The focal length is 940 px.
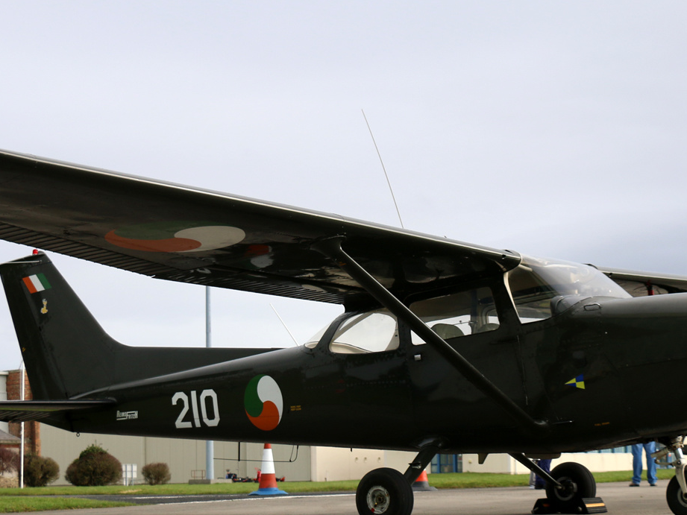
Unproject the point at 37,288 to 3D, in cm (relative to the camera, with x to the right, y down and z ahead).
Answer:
(-436, 45, 1351)

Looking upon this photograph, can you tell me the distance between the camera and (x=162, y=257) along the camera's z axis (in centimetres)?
960

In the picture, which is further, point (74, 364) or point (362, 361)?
point (74, 364)

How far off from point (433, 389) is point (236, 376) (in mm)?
2680

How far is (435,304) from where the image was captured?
31.9ft

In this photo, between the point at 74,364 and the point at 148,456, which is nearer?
the point at 74,364

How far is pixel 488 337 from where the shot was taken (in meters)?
9.12

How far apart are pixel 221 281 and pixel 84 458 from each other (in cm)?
2934

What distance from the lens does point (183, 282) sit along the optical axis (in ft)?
34.6

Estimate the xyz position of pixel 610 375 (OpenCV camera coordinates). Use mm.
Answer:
(2387, 1054, 8336)

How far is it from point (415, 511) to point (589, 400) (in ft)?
13.6

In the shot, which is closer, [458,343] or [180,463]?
[458,343]

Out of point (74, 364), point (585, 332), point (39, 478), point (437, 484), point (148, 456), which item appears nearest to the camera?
point (585, 332)

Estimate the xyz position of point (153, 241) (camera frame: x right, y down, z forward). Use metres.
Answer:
(-1.79, -0.14, 8.95)

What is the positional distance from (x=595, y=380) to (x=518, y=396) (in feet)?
2.53

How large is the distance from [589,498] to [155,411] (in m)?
5.32

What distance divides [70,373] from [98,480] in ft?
86.0

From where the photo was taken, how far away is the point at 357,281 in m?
8.70

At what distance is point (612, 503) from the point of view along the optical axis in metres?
13.0

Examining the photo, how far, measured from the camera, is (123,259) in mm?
9640

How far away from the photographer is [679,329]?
315 inches

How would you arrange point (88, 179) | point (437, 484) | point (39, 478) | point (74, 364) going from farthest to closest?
point (39, 478), point (437, 484), point (74, 364), point (88, 179)

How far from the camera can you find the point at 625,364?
8.25 metres
